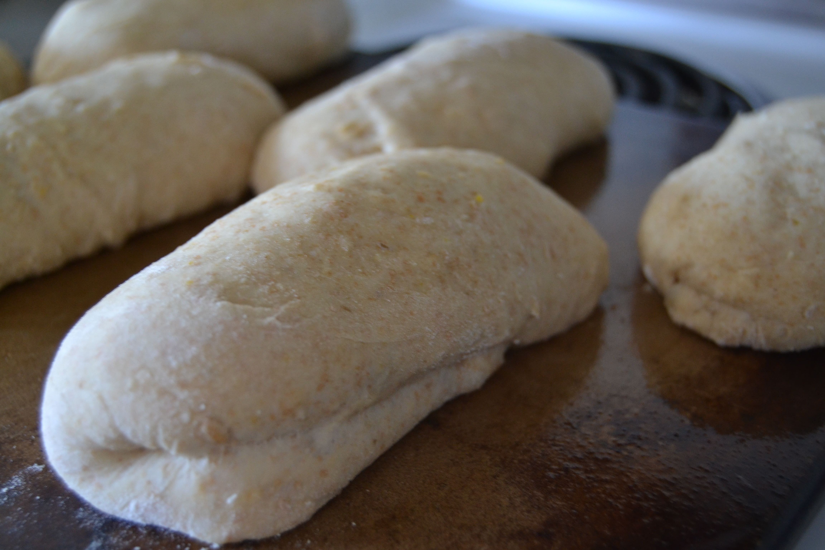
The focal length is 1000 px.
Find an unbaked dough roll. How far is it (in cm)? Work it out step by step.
Pixel: (310, 339)
Edge pixels: (54, 467), (570, 207)
Size in the image = sqrt((570 - 54)^2 + (467 - 207)^2) = 578 px
True size: about 11.5 cm
Depth = focal length * true size / size in the image = 1000 * 11.5 / 578 = 19.9 cm
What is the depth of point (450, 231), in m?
0.223
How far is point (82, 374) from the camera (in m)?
0.186
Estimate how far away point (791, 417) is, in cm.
22.2
